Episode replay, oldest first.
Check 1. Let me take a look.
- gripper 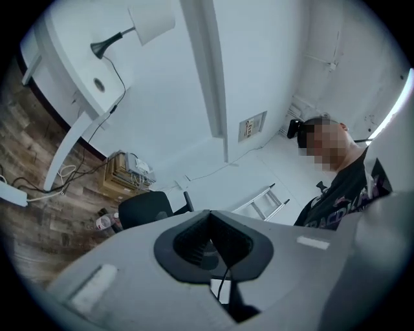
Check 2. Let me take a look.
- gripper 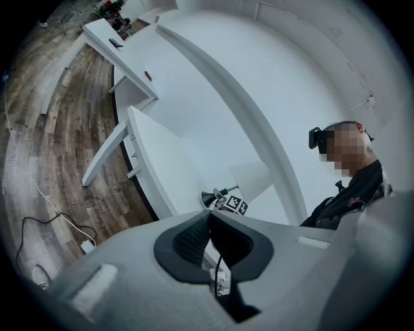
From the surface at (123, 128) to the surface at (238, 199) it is 23.5 in.
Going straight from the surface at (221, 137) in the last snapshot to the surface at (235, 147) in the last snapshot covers 6.0 in.
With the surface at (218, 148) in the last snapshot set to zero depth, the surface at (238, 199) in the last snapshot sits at -18.8 in.
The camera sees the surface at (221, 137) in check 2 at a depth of 34.3 in.
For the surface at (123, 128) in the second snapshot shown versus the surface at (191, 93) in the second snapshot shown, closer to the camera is the surface at (123, 128) in the second snapshot shown.
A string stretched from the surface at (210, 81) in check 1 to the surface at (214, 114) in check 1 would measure 15.1 in.
